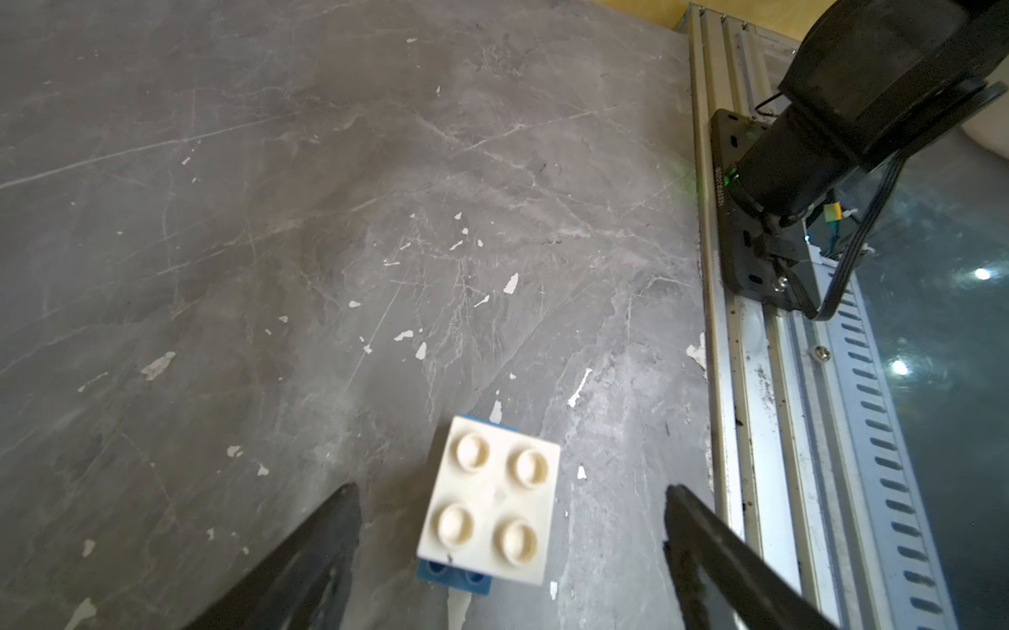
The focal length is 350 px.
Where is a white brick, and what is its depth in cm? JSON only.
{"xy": [493, 518], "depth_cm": 8.8}
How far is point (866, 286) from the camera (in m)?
0.28
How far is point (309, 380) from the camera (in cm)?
18.3
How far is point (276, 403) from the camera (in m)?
0.18
